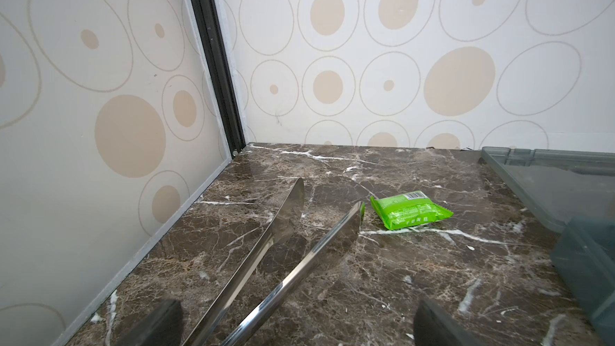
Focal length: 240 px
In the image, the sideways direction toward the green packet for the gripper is right.
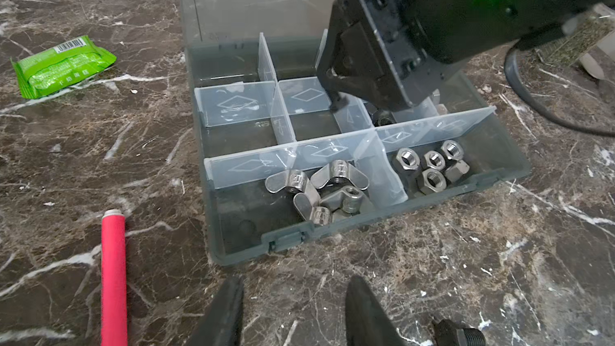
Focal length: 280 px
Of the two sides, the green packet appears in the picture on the left.
